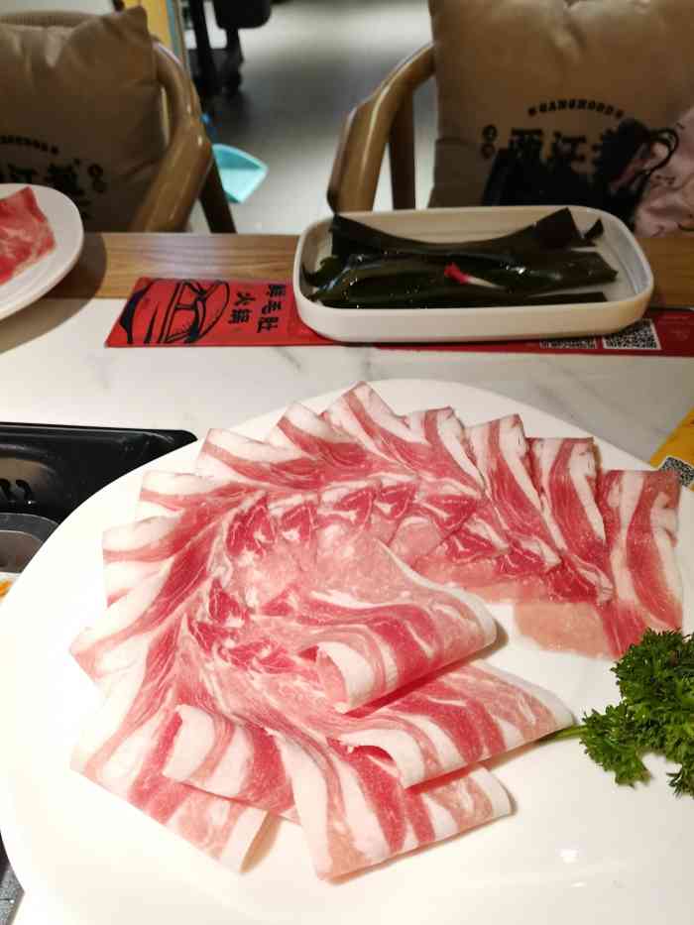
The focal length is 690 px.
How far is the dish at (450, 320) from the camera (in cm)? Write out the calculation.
Opposite edges: (291, 284), (652, 270)
Physical size ≈ 24.8 cm
Apparent size = √((652 - 291)² + (284 - 270)²) = 361 px
Depth = focal length · physical size / apparent size = 690 · 24.8 / 361 = 47.4 cm
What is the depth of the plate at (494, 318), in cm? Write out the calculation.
Opposite edges: (292, 281), (654, 274)
Physical size ≈ 24.9 cm
Apparent size = √((654 - 292)² + (281 - 274)²) = 362 px
Depth = focal length · physical size / apparent size = 690 · 24.9 / 362 = 47.5 cm
